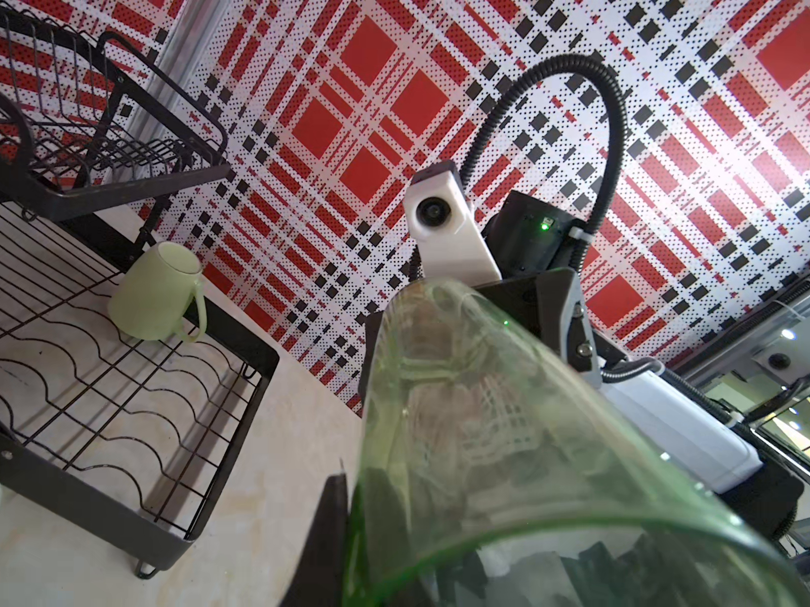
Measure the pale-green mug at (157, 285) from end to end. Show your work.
Physical size ≈ 12.1 cm
Edge pixels: (155, 339), (160, 242)
Size in the image = √((160 - 155)² + (339 - 242)²) = 97 px
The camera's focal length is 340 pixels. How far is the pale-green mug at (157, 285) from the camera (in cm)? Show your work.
Distance = focal length · physical size / size in the image = 340 · 12.1 / 97 = 42.4 cm
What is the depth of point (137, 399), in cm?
40.5
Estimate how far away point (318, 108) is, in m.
0.604
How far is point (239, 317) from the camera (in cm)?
64.7
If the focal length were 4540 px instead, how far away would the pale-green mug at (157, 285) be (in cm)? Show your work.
Distance = focal length · physical size / size in the image = 4540 · 12.1 / 97 = 566.3 cm
